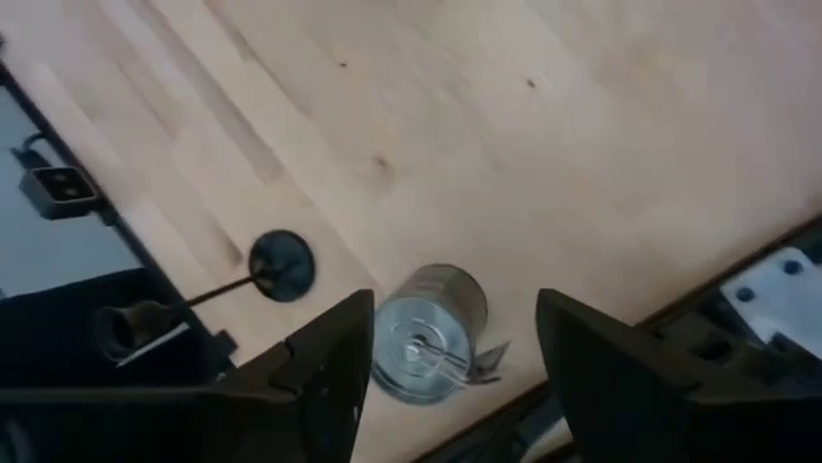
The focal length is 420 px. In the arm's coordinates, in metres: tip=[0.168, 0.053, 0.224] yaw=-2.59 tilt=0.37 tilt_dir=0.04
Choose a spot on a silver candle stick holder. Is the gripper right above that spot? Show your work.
Silver candle stick holder: at (428, 331)
Going straight down, the gripper lands at: (526, 206)
Gap right in the picture ≈ -0.051 m
Gap up in the picture ≈ -0.074 m
Picture right, in the arm's axes = (cos(yaw), sin(yaw)) = (cos(-2.59), sin(-2.59)) = (-0.852, -0.524)
Picture up, in the arm's axes = (-sin(yaw), cos(yaw)) = (0.524, -0.852)
Move = gap right · picture right + gap up · picture up = -0.051 · (-0.852, -0.524) + (-0.074) · (0.524, -0.852) = (0.005, 0.090) m
Goal = tip + move = (0.168, 0.053) + (0.005, 0.090) = (0.173, 0.143) m
Distance to move = √(0.005² + 0.090²) = 0.090 m
Lined up (within 0.02 m)? 0.090 ≥ 0.02, so no
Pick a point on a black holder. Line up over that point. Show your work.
Black holder: at (279, 263)
Going straight down, the gripper lands at: (526, 206)
Gap right in the picture ≈ -0.218 m
Gap up in the picture ≈ -0.058 m
Picture right, in the arm's axes = (cos(yaw), sin(yaw)) = (cos(-2.59), sin(-2.59)) = (-0.852, -0.524)
Picture up, in the arm's axes = (-sin(yaw), cos(yaw)) = (0.524, -0.852)
Move = gap right · picture right + gap up · picture up = -0.218 · (-0.852, -0.524) + (-0.058) · (0.524, -0.852) = (0.155, 0.164) m
Goal = tip + move = (0.168, 0.053) + (0.155, 0.164) = (0.323, 0.217) m
Distance to move = √(0.155² + 0.164²) = 0.226 m
Lined up to begin with (within 0.02 m)? 0.226 ≥ 0.02, so no
